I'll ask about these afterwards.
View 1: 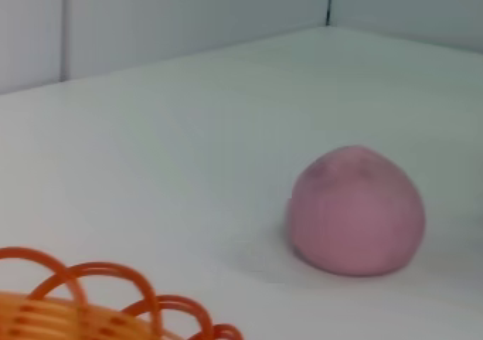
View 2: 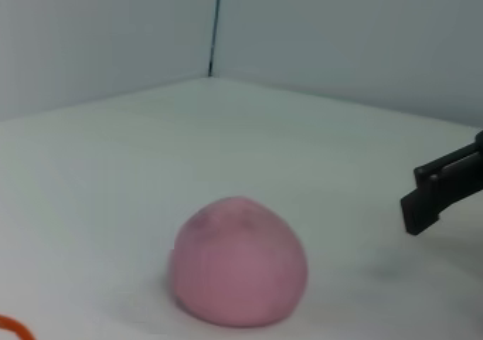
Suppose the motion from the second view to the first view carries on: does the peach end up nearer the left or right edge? right
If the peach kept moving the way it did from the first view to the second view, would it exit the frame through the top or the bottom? the bottom
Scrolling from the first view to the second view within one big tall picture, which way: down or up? up
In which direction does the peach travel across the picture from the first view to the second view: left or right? left
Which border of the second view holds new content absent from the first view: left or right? right
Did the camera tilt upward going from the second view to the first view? no
